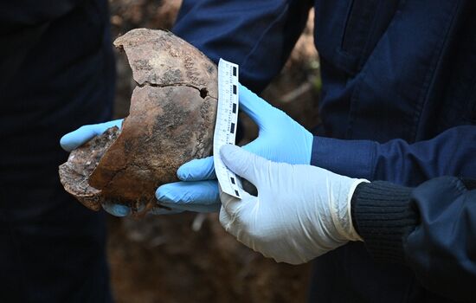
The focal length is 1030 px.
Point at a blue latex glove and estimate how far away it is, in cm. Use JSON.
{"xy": [266, 146], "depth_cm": 109.0}
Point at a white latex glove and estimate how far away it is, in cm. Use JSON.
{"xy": [287, 207], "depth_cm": 102.2}
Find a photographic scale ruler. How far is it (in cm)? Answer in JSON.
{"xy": [227, 125], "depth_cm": 109.5}
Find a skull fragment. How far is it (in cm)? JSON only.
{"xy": [150, 125], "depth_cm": 106.0}
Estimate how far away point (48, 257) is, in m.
1.428
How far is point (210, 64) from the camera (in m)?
1.109
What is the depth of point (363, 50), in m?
1.073
